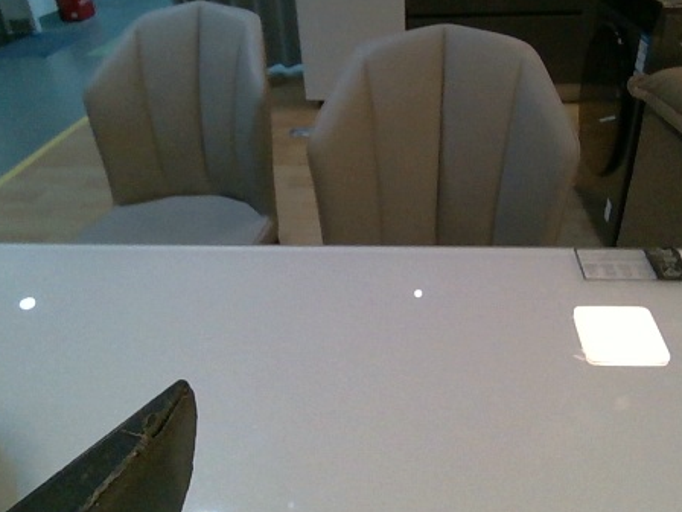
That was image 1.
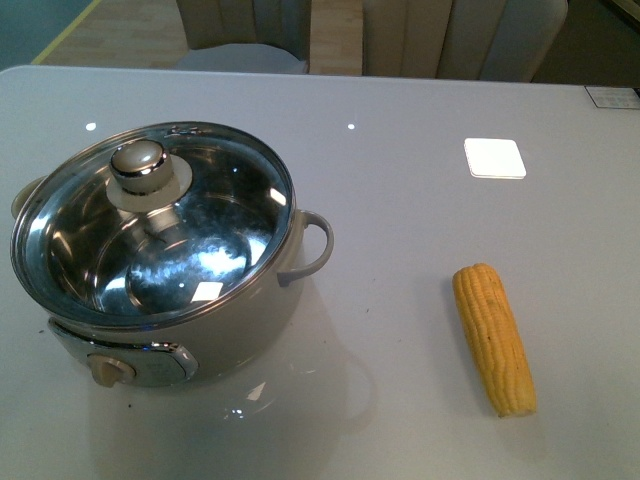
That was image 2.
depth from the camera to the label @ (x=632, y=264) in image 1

About 77.6 cm.

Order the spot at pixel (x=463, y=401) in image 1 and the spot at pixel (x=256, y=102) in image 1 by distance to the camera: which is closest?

The spot at pixel (x=463, y=401) in image 1.

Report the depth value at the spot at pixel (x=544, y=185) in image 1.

About 94.7 cm.

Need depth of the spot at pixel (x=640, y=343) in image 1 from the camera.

About 64.3 cm.

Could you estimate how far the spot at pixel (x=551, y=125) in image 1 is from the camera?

About 93.1 cm.

